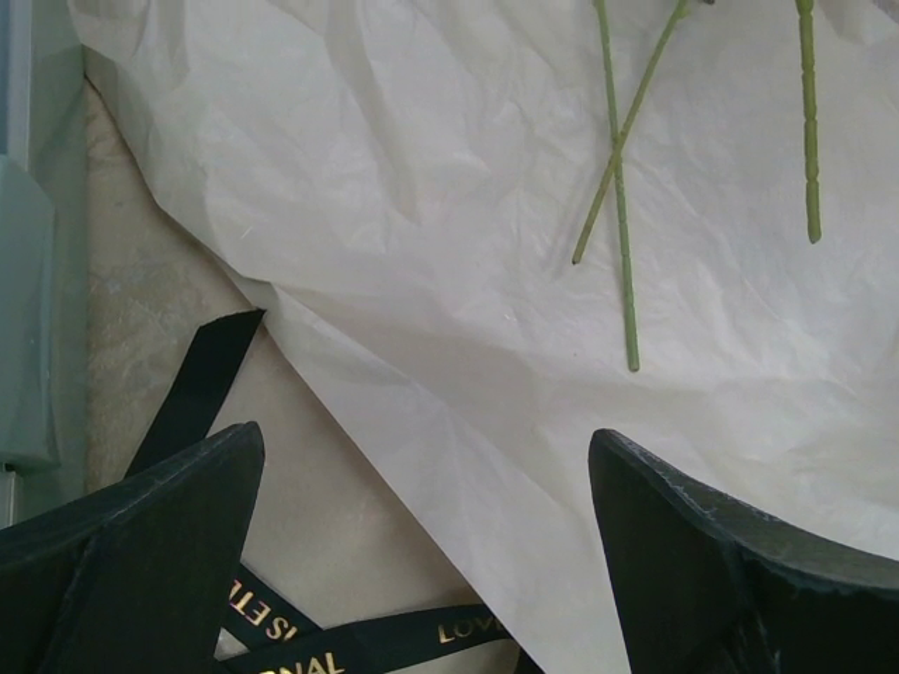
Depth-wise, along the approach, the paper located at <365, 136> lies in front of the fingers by 9.5 in.
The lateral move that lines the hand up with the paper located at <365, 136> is 1.7 in to the left.
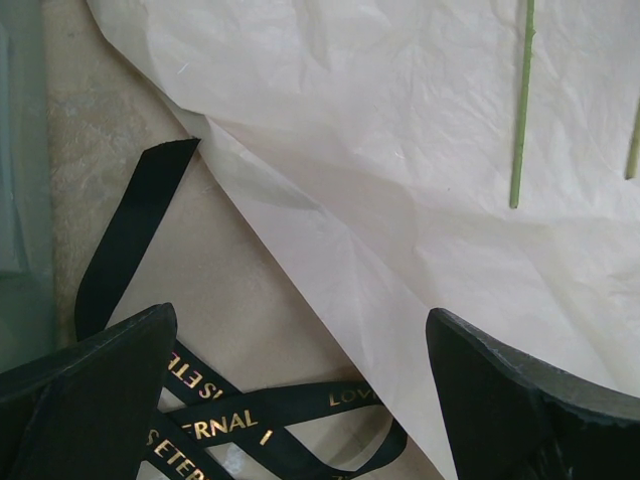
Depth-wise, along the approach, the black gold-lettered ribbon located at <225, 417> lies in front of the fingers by 0.5 in.
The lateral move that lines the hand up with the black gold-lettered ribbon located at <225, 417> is 1.9 in to the left.
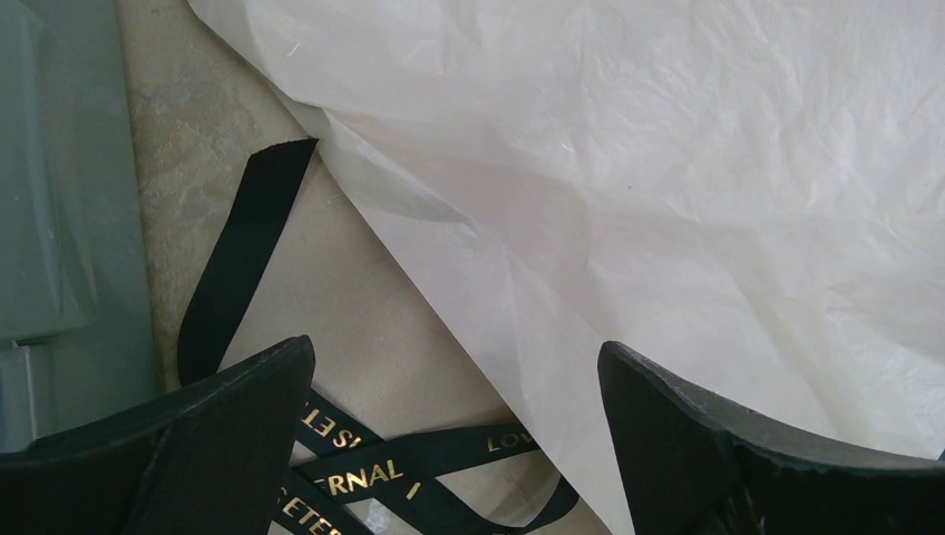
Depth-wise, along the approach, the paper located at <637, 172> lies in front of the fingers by 5.8 in.
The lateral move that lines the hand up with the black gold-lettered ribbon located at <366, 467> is 1.9 in to the left.
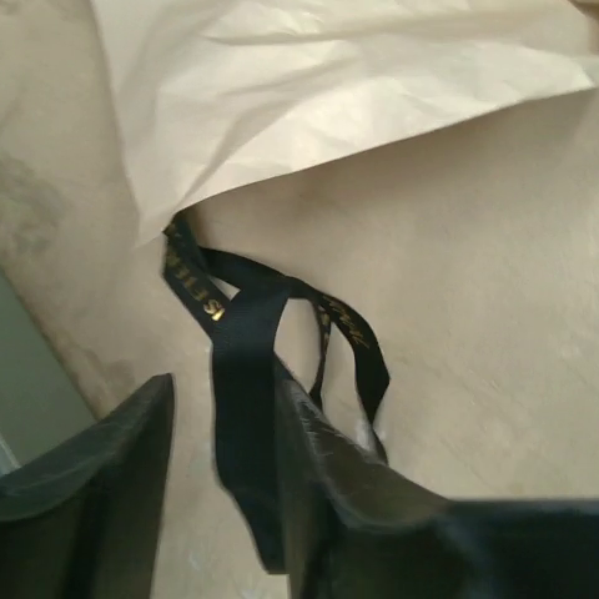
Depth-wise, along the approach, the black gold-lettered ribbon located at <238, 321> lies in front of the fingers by 4.8 in.
